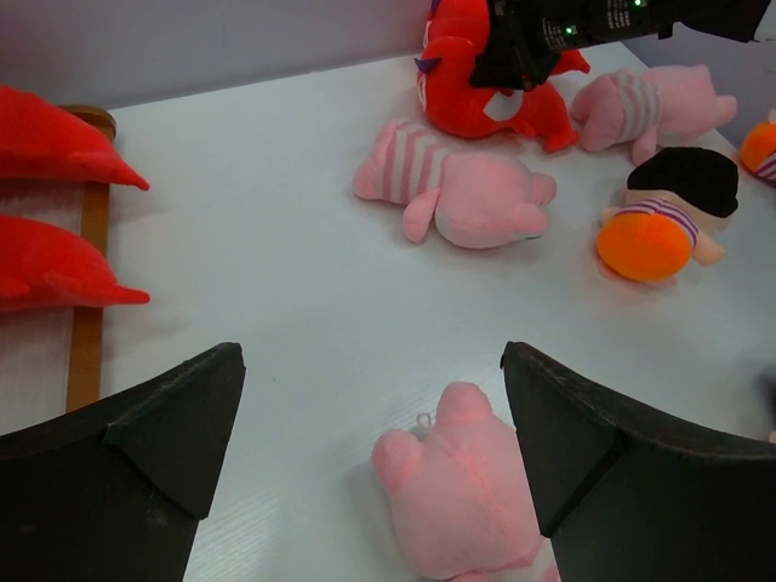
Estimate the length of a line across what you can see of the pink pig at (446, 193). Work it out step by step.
True size ≈ 18.7 cm
Edges: (363, 163), (545, 230)
Size in pixels = √((545 − 363)² + (230 − 163)²) = 194 px
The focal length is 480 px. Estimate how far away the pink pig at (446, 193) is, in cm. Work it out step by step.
Distance from the camera = focal length × true size ÷ size in pixels = 480 × 18.7 ÷ 194 = 46.3 cm
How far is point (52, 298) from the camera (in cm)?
32.1
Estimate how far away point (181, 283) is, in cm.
42.0
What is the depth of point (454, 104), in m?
0.530
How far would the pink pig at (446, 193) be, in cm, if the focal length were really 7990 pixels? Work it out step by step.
Distance from the camera = focal length × true size ÷ size in pixels = 7990 × 18.7 ÷ 194 = 770.2 cm
